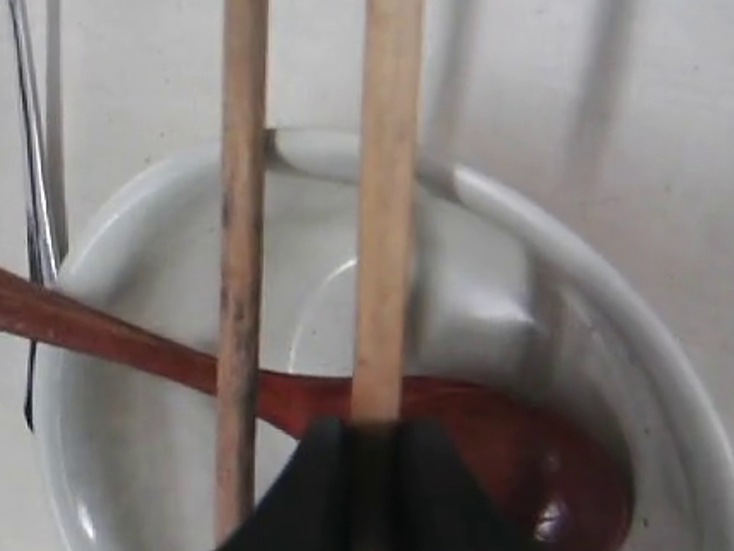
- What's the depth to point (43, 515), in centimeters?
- approximately 25.9 cm
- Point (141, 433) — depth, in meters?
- approximately 0.173 m
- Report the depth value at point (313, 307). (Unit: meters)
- approximately 0.185 m
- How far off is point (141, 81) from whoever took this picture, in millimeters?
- approximately 202 mm
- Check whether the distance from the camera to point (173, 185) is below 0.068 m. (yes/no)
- no
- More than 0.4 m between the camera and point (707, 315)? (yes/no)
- no
